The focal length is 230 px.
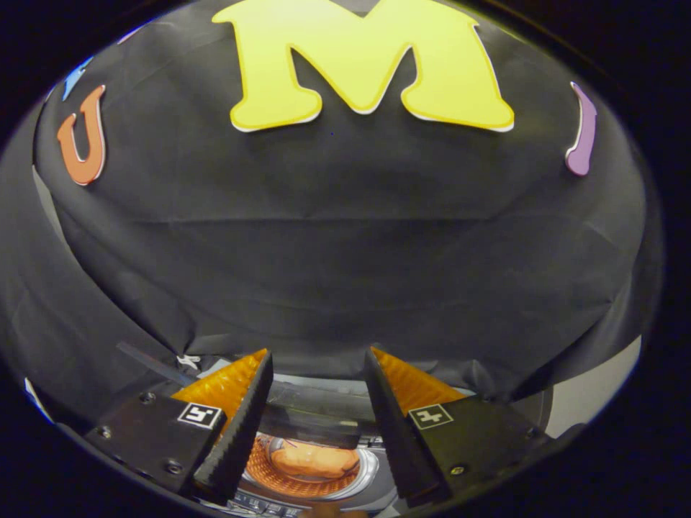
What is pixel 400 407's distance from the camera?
0.255 feet

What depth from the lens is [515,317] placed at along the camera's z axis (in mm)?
568

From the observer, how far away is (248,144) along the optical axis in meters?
0.27

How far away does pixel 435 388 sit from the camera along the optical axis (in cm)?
9.0

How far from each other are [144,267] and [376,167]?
694 mm

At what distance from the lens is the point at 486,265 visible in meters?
0.42

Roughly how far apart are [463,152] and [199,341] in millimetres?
1197

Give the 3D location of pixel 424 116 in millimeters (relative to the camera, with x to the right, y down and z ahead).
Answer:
(106, -206, 226)

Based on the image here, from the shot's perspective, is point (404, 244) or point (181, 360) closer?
point (404, 244)

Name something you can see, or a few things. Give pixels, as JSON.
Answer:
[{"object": "lid", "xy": [310, 409]}, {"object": "washer", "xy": [306, 472]}]

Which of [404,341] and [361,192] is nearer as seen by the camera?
[361,192]

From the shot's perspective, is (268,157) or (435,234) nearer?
(268,157)

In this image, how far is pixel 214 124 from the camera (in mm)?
237

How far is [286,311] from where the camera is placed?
598 mm

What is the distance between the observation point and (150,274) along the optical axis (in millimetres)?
520

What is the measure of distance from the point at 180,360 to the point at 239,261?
919 mm

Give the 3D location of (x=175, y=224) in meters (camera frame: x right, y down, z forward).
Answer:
(-0.342, -0.084, 0.375)

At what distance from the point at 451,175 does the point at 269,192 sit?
10.70 inches
